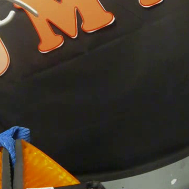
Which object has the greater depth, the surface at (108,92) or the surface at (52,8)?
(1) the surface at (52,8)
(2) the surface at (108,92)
2
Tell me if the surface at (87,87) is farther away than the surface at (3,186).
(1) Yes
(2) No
1
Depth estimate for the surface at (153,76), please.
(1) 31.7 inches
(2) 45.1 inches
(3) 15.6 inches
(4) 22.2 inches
1
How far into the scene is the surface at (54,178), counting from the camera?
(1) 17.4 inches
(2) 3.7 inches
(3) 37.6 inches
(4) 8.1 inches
2
